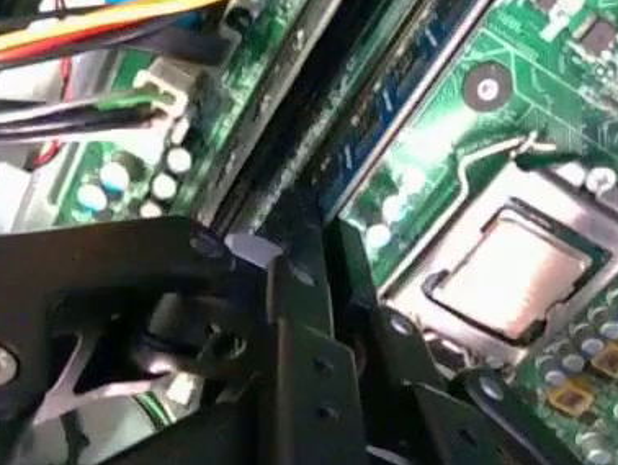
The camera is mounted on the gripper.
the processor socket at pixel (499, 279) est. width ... 6 centimeters
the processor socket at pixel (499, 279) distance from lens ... 18 centimeters
